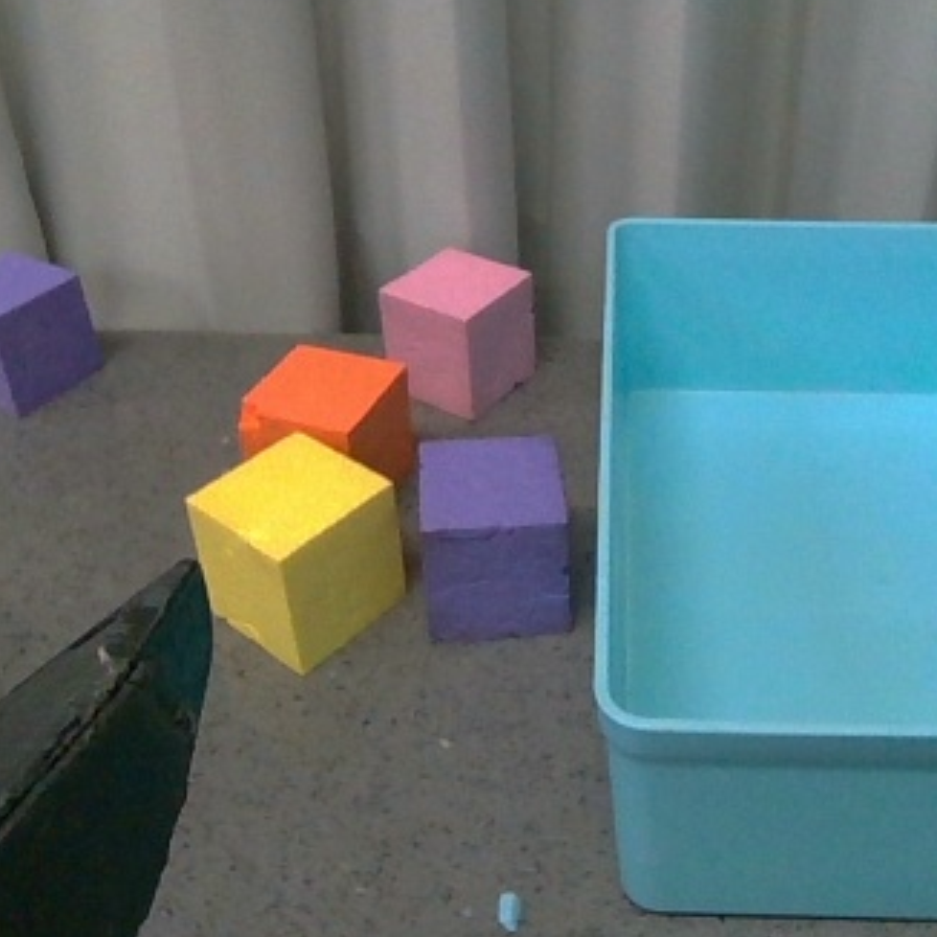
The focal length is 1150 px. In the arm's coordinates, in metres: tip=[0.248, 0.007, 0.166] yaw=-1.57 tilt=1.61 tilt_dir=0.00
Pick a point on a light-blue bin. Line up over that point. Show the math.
Light-blue bin: at (909, 829)
Where the gripper would land: below the image
Error right in the image ≈ 0.086 m
Error up in the image ≈ 0.148 m
Image right, in the arm's axes = (cos(yaw), sin(yaw)) = (cos(-1.57), sin(-1.57)) = (0.001, -1.000)
Image up, in the arm's axes = (-sin(yaw), cos(yaw)) = (1.000, 0.001)
Move = error right × image right + error up × image up = 0.086 × (0.001, -1.000) + 0.148 × (1.000, 0.001) = (0.148, -0.086) m
Goal = tip + move = (0.248, 0.007) + (0.148, -0.086) = (0.396, -0.079) m
Distance to move = √(0.148² + (-0.086)²) = 0.171 m
Lined up already (within 0.02 m)? 0.171 ≥ 0.02, so no
